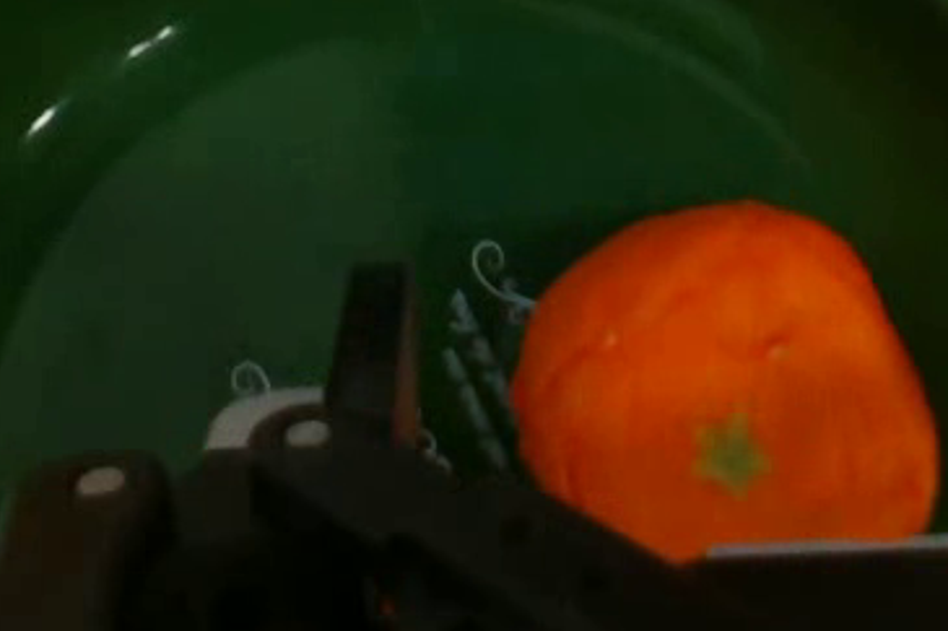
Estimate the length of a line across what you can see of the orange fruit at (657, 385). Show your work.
Physical size ≈ 5.6 cm
Edge pixels: (510, 401), (910, 360)
Size in pixels = √((910 − 510)² + (401 − 360)²) = 402 px
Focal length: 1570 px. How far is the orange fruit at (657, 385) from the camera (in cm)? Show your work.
Distance = focal length × physical size / size in pixels = 1570 × 5.6 / 402 = 21.9 cm
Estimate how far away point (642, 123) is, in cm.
24.6
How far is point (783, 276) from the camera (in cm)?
21.5
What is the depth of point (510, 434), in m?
0.243
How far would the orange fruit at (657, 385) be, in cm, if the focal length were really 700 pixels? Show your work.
Distance = focal length × physical size / size in pixels = 700 × 5.6 / 402 = 9.8 cm
